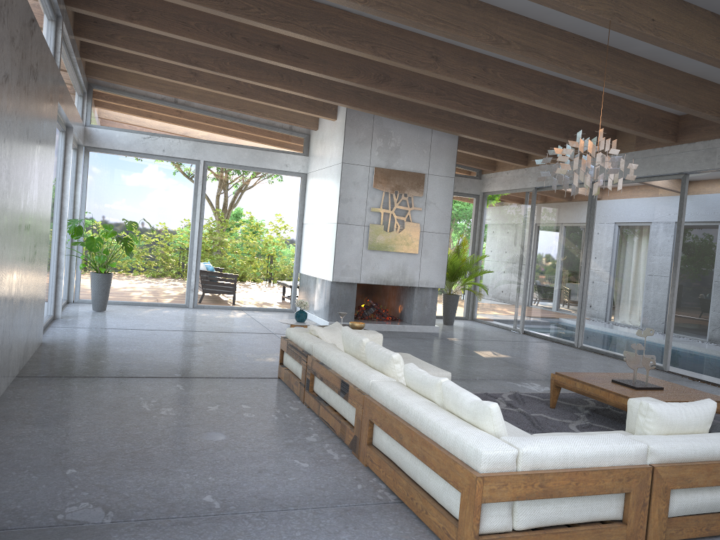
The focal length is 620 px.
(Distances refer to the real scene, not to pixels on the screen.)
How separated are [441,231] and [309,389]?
19.8ft

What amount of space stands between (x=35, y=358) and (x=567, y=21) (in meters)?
6.21

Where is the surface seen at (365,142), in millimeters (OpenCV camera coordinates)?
(97, -2066, 10095)

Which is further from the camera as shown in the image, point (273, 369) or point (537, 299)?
point (537, 299)

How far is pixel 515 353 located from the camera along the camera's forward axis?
9.15 meters

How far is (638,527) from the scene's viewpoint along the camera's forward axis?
9.87ft

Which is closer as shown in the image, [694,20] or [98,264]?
[694,20]

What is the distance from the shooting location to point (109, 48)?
9.13 meters

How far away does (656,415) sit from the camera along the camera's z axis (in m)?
3.29

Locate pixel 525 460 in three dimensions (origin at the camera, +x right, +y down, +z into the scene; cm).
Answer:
(74, 85, 280)

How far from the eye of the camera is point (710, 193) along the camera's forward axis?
42.8 ft

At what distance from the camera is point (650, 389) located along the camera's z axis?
17.5ft

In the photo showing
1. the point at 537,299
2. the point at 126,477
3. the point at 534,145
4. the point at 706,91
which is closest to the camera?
the point at 126,477

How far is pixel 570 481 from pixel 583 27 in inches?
196

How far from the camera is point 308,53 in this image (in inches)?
310

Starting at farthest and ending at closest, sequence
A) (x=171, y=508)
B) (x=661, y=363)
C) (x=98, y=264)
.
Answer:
(x=98, y=264)
(x=661, y=363)
(x=171, y=508)

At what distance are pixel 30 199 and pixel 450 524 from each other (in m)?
4.58

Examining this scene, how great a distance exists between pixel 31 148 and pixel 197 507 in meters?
3.73

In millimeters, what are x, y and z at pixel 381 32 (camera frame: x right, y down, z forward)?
(239, -2644, 6948)

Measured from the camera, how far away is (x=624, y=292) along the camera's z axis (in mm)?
9455

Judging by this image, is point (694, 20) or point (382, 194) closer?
point (694, 20)

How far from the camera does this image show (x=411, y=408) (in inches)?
134

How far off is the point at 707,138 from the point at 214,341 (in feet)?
22.6
